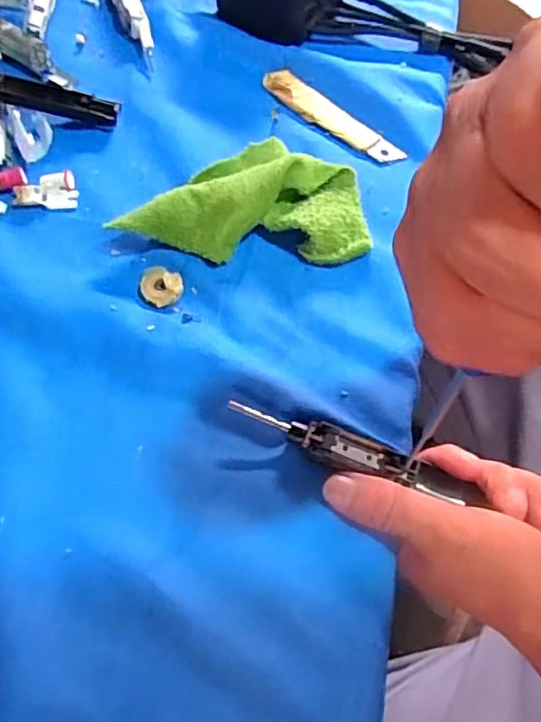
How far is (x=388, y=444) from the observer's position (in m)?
0.295

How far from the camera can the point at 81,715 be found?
9.91 inches

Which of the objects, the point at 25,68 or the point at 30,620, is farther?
the point at 25,68

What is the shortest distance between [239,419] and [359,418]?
61mm

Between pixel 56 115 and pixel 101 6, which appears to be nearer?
pixel 56 115

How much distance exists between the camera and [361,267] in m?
0.349

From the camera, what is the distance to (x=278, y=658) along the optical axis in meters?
0.260

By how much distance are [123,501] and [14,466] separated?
0.057 m

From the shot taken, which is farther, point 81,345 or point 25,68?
point 25,68

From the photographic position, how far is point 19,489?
0.291 m

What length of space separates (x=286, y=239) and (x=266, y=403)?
4.17 inches

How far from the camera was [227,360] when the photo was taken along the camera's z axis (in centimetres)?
31.5

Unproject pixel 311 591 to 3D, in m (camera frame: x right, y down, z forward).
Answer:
(0.018, 0.104, 0.272)

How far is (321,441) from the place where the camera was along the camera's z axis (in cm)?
29.0

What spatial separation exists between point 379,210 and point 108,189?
0.558 feet

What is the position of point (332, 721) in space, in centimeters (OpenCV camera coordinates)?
(2.5, 14.8, 24.7)

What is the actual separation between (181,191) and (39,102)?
133mm

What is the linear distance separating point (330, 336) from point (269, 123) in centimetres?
16.3

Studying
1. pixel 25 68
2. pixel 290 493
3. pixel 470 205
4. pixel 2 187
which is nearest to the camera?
pixel 470 205

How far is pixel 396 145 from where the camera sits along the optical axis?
390 millimetres

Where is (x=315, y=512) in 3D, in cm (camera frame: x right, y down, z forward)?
(2.2, 7.2, 28.9)

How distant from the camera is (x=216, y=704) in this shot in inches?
10.00

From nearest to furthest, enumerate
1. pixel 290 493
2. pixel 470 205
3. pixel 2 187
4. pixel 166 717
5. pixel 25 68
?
pixel 470 205 → pixel 166 717 → pixel 290 493 → pixel 2 187 → pixel 25 68
